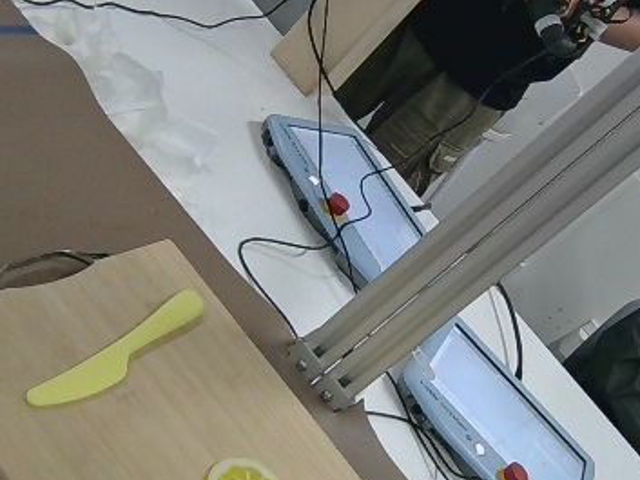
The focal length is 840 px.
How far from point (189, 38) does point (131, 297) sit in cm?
67.8

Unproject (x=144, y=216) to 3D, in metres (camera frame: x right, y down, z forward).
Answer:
(-0.142, -0.019, 0.704)

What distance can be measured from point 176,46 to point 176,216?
49.7 centimetres

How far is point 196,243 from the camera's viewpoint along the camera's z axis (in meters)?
0.72

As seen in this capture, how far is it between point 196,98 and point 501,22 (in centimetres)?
67.2

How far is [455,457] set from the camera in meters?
0.94

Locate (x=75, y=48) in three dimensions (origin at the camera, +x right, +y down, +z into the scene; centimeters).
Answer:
(-25.4, -20.1, 91.2)

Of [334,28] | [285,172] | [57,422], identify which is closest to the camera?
[57,422]

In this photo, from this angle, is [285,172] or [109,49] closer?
[109,49]

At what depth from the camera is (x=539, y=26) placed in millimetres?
1250

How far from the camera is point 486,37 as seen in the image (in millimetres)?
1541

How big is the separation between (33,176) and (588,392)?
41.79 inches

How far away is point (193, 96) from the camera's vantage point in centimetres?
110.3

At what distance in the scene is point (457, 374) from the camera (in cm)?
103.7

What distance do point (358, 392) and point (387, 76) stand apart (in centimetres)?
109.4

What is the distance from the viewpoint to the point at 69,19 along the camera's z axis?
955 millimetres

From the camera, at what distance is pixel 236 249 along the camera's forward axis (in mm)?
950

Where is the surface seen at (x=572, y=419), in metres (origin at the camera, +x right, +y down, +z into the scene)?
(0.378, 0.270, 1.225)

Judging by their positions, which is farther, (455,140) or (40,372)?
(455,140)

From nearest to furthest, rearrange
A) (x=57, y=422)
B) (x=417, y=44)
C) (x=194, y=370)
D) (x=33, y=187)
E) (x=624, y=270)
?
1. (x=57, y=422)
2. (x=194, y=370)
3. (x=33, y=187)
4. (x=417, y=44)
5. (x=624, y=270)

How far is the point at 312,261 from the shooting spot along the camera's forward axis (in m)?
1.04

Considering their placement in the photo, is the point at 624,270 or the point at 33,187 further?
the point at 624,270

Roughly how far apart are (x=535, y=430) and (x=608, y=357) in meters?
0.42
